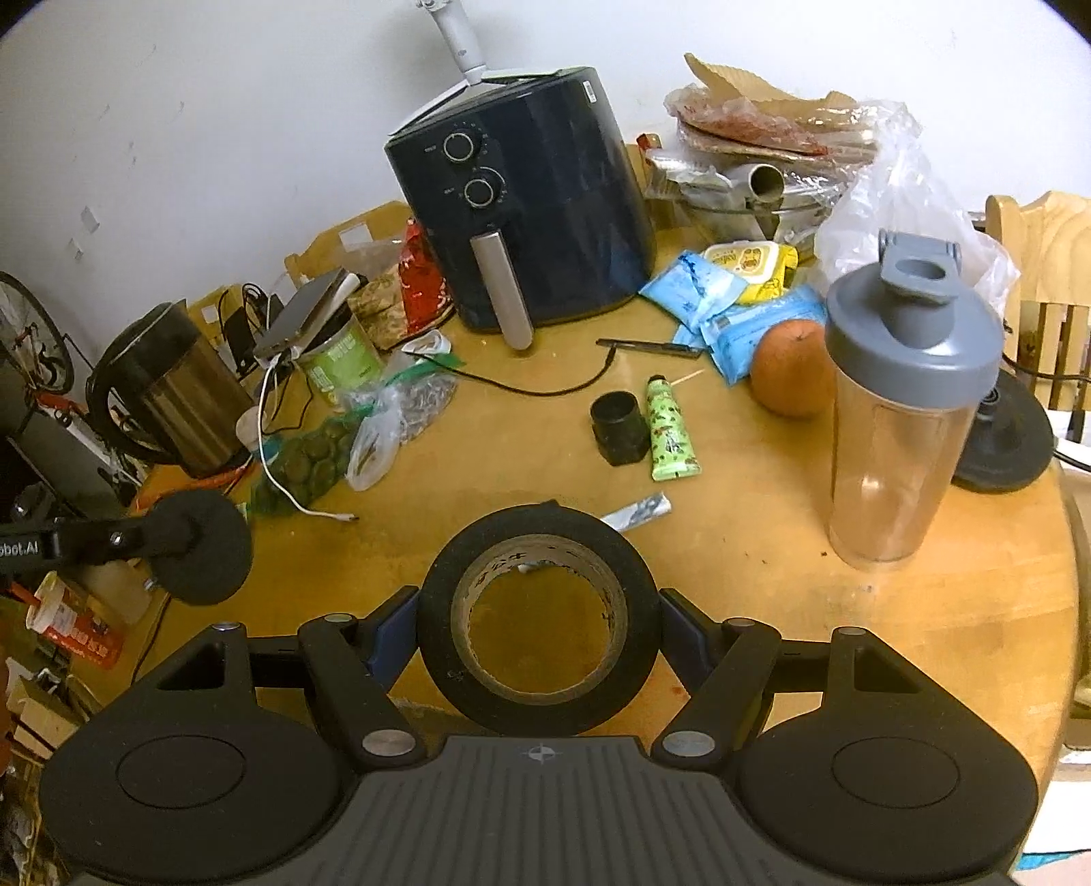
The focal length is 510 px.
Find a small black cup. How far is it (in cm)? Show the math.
Position in the image: (619, 428)
Edge pixels: (609, 392), (630, 464)
Span in the image = √((630 − 609)² + (464 − 392)²) = 75 px
True span ≈ 6.0 cm
Depth = focal length × true span ÷ span in the image = 510 × 6.0 ÷ 75 = 40.8 cm
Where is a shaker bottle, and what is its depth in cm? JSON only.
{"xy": [907, 403], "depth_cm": 17.0}
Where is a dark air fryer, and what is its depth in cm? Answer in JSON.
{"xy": [539, 198], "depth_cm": 47.0}
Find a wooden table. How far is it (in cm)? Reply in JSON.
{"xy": [785, 614], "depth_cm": 28.2}
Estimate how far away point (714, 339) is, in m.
0.445
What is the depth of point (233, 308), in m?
1.085
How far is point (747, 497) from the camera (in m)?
0.348
